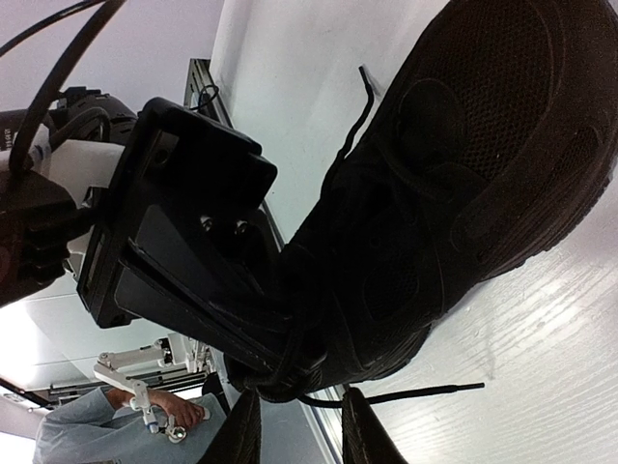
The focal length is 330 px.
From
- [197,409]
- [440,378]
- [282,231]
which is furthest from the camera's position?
[197,409]

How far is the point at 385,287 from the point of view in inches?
4.73

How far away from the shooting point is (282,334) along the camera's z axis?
0.10m

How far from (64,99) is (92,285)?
15.6 centimetres

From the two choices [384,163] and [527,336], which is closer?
[384,163]

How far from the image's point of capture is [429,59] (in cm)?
9.9

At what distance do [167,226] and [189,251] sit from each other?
1.2cm

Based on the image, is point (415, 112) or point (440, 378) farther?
point (440, 378)

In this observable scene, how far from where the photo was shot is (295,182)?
32.8 centimetres

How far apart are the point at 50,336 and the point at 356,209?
2611mm

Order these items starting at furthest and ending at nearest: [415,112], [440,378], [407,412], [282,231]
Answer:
[282,231], [407,412], [440,378], [415,112]

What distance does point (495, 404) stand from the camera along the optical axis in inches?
6.00

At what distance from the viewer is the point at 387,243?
0.12m

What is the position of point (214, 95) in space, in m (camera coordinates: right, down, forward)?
(-0.147, -0.232, 0.517)

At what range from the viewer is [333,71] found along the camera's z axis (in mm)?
248

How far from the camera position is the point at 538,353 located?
0.427 ft

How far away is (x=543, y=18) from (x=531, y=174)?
4.7 centimetres

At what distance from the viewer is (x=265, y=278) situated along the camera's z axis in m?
0.14

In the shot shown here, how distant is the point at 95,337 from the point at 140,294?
8.164ft

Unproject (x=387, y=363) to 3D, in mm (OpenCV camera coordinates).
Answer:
(52, 80, 189)

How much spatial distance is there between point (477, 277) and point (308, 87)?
23.7cm

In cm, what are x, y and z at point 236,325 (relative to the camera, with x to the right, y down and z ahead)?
(-2.1, 3.0, 10.4)
